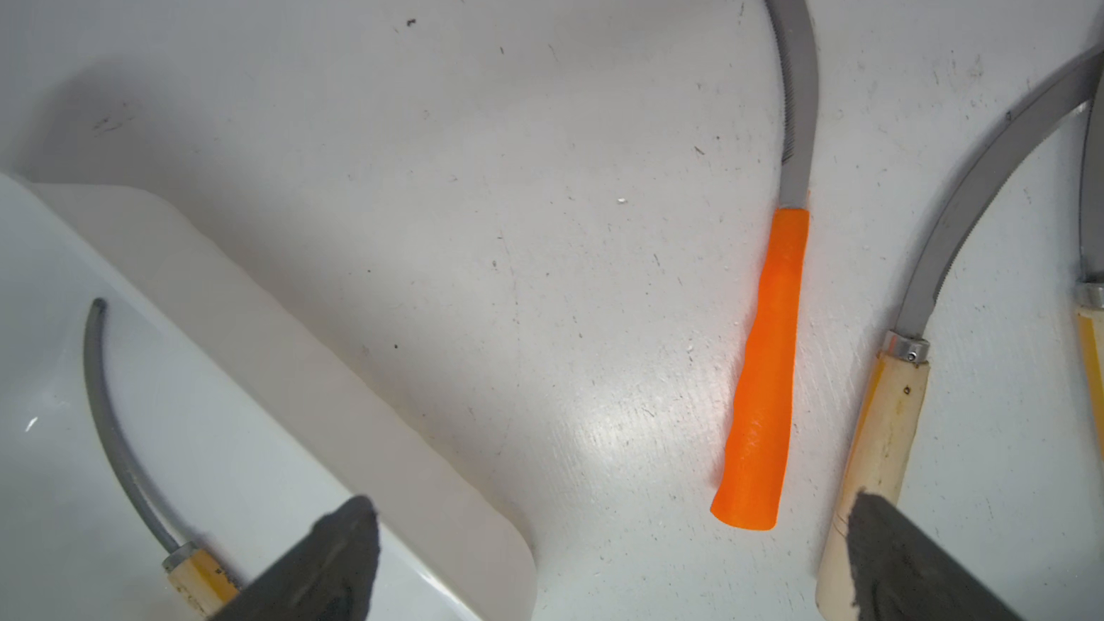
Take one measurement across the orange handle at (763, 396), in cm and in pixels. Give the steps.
Actual size ≈ 13.8 cm
Edges: (741, 527), (796, 209)
Size in pixels = √((796 − 741)² + (527 − 209)²) = 323 px
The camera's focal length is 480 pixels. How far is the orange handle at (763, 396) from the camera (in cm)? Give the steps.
Distance from the camera = focal length × actual size / size in pixels = 480 × 13.8 / 323 = 20.5 cm
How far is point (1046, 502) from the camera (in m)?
0.212
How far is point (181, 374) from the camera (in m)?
0.288
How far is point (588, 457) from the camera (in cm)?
24.9
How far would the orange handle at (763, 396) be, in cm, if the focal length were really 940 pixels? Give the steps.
Distance from the camera = focal length × actual size / size in pixels = 940 × 13.8 / 323 = 40.2 cm
